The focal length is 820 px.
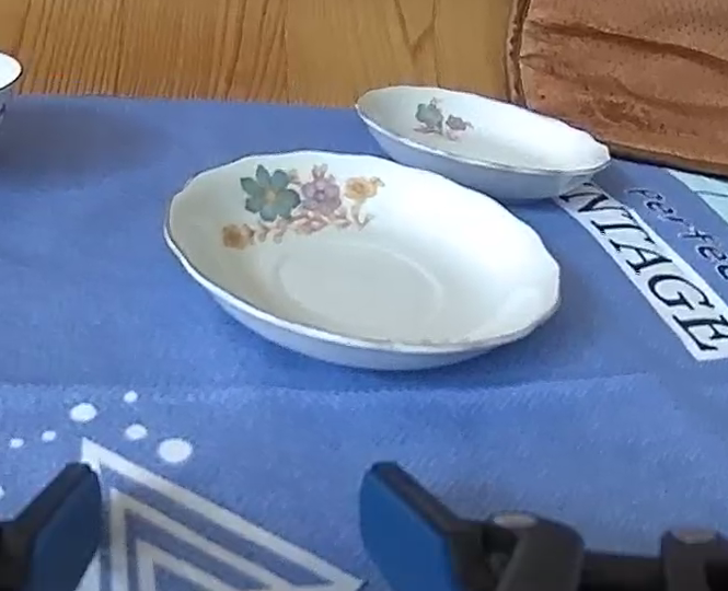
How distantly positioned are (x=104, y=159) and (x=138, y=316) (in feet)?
0.371

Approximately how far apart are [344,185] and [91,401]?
130 millimetres

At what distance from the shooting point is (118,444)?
17.9cm

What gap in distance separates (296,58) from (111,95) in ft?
0.353

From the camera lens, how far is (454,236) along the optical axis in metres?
0.273

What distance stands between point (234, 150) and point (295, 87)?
0.338 ft

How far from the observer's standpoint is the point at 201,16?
1.376 feet

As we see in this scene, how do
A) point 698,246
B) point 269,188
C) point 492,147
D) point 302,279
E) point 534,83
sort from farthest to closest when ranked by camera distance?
point 534,83 → point 492,147 → point 698,246 → point 269,188 → point 302,279

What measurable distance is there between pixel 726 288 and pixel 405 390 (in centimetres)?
16.2

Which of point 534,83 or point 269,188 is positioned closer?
point 269,188

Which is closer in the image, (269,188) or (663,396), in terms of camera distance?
(663,396)

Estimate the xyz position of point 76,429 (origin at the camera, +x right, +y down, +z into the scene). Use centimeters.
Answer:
(-6.6, 3.2, 18.0)

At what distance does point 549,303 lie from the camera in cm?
22.4

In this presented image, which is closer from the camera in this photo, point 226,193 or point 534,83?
point 226,193

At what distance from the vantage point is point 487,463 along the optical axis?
7.76 inches

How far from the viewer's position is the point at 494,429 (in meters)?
0.209

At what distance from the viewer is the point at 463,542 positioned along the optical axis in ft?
0.334

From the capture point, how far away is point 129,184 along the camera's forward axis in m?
0.293

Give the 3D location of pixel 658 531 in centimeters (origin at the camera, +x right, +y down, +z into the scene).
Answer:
(7.4, 5.7, 18.6)

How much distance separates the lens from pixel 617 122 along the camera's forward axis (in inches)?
18.26

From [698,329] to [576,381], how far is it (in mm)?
75

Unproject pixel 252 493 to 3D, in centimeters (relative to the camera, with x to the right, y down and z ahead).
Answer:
(-2.4, 4.4, 17.5)

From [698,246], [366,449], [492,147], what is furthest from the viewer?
[492,147]
